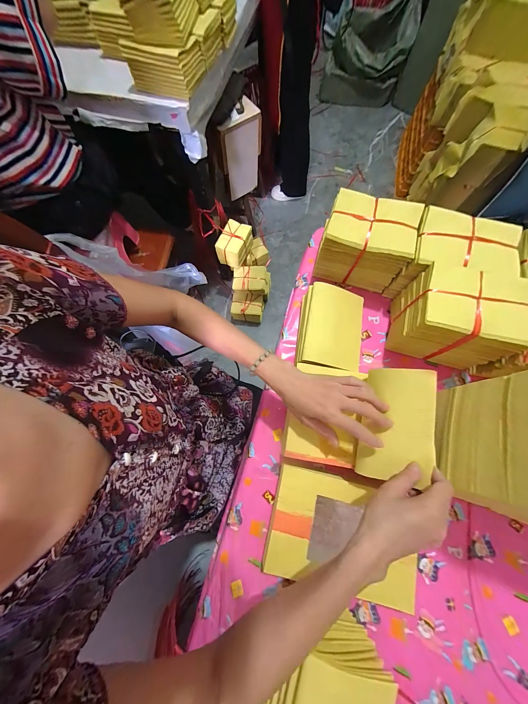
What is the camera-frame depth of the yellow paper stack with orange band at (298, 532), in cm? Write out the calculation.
Edges: (270, 519), (417, 561)
Actual size across the view ≈ 25.5 cm
Apparent size = √((417 - 270)² + (561 - 519)²) = 153 px
Focal length ≈ 230 px
Depth = focal length · actual size / apparent size = 230 · 25.5 / 153 = 38.3 cm
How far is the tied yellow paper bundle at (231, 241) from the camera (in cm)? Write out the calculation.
Edges: (245, 224), (223, 265)
Actual size across the view ≈ 22.8 cm
Apparent size = √((245 - 223)² + (265 - 224)²) = 47 px
Depth = focal length · actual size / apparent size = 230 · 22.8 / 47 = 111.6 cm
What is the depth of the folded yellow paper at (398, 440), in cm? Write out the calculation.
Edges: (419, 369), (419, 489)
Actual size across the view ≈ 17.4 cm
Apparent size = 489 - 369 = 120 px
Depth = focal length · actual size / apparent size = 230 · 17.4 / 120 = 33.3 cm
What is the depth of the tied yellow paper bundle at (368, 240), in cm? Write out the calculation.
Edges: (387, 198), (367, 290)
Actual size across the view ≈ 19.8 cm
Apparent size = √((387 - 367)² + (290 - 198)²) = 94 px
Depth = focal length · actual size / apparent size = 230 · 19.8 / 94 = 48.4 cm
